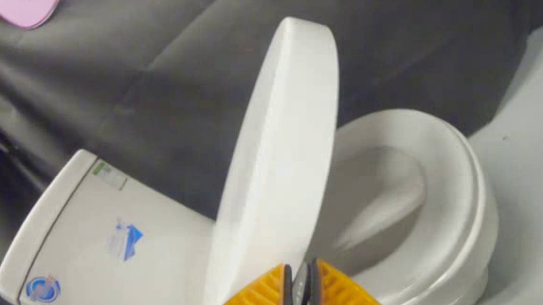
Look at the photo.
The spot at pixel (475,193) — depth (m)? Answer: 0.245
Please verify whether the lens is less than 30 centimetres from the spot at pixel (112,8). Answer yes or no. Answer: no
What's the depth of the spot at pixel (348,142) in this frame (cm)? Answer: 45.0
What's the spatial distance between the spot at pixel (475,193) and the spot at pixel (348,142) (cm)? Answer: 22.8
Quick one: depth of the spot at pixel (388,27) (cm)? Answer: 55.8
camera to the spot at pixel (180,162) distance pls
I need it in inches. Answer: 32.4
